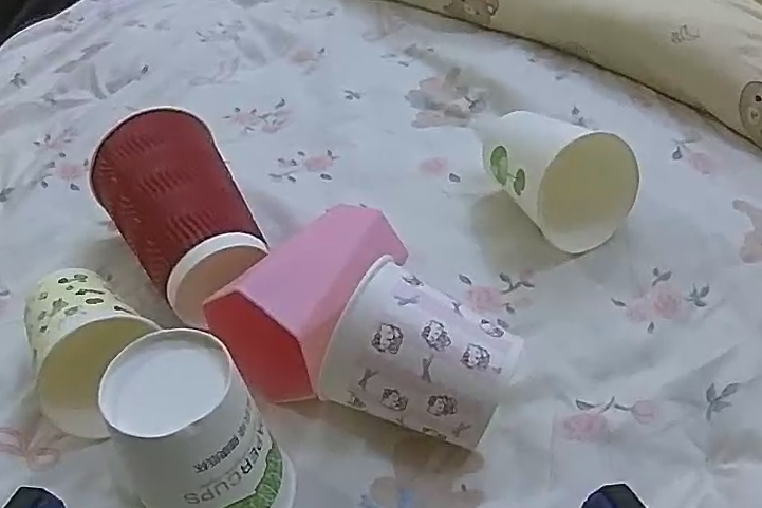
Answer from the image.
**Question:** If you swept your eyes down from the top edge of the picture, which of the paper cup at (210, 473) or the small cup at (410, 358) would you come to first?
(A) the paper cup (B) the small cup
**Answer:** B

**Question:** If the column index for the small cup at (410, 358) were accidentally copied from the paper cup at (210, 473), would it be too small or too large, with columns numbered left to right?
(A) too large (B) too small
**Answer:** B

**Question:** If sunlight bounced off a mirror at the paper cup at (210, 473) and landed on the small cup at (410, 358), which way in the frame would the reflected light travel, right or left?
(A) left (B) right
**Answer:** B

